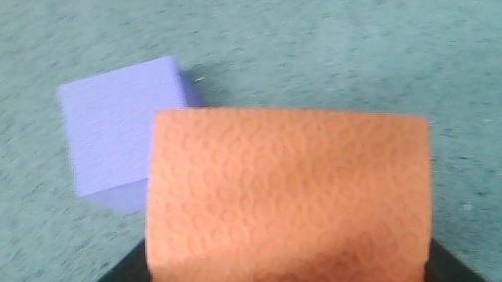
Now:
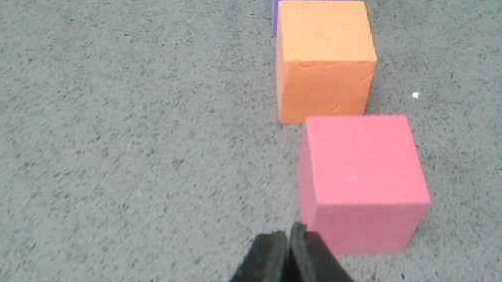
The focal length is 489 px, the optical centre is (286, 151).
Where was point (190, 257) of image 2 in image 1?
out of view
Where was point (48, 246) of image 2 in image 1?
out of view
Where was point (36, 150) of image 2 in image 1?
out of view
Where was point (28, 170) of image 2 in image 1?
out of view
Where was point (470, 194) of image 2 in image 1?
out of view
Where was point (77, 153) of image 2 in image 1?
out of view
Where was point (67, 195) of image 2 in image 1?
out of view
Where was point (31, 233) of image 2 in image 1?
out of view
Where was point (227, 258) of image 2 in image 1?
out of view
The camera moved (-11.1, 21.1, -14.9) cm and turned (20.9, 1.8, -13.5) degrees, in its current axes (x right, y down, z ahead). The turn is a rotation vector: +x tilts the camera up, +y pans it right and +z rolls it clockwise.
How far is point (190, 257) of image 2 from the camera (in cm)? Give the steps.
Same point in image 1: out of view, so can't triangulate
Depth by eye ≈ 29.0 cm
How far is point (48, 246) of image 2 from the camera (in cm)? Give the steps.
Same point in image 1: out of view, so can't triangulate
Depth by eye ≈ 28.9 cm
